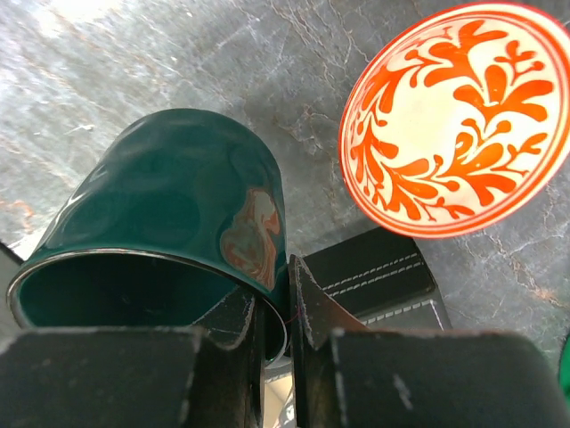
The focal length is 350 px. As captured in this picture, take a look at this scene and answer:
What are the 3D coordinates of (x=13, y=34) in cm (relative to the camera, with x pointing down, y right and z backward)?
(-10.3, -15.3, -19.6)

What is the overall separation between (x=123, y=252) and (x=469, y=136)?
0.20m

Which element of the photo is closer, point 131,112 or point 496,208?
point 496,208

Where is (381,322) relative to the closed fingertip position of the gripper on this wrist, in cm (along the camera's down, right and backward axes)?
(4.2, 6.0, -5.5)

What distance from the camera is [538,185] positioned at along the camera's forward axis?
0.591ft

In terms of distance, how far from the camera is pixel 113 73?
20.7cm

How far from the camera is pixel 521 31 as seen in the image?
0.495 ft

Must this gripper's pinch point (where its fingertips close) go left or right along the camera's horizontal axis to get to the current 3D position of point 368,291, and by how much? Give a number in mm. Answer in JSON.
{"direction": "right", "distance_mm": 55}

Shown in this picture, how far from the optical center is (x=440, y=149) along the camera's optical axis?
214mm

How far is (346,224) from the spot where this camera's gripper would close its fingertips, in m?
0.12

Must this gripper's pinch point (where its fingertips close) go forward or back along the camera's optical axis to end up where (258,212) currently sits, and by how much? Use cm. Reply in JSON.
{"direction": "back", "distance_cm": 2.8}

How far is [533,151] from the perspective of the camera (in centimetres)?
18.2

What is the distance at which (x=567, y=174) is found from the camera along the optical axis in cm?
24.0

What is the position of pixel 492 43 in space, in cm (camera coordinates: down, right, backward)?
(-8.4, 10.2, -16.8)

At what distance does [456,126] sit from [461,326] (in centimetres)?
20.1

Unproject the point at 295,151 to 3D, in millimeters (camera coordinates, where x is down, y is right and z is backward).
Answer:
(-42, 8, -232)

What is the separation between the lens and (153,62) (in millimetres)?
204

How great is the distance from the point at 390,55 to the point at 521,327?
0.30m

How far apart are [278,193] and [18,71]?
184 mm

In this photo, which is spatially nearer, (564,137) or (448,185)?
(564,137)

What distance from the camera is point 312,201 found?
0.825 feet

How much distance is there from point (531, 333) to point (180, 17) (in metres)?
0.39

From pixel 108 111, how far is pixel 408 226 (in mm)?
196

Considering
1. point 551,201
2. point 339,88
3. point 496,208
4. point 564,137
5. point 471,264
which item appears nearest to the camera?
point 564,137

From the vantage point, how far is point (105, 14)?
0.19 metres

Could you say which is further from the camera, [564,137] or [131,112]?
[131,112]

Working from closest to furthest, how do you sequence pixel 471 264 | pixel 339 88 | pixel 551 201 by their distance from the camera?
pixel 339 88 < pixel 551 201 < pixel 471 264
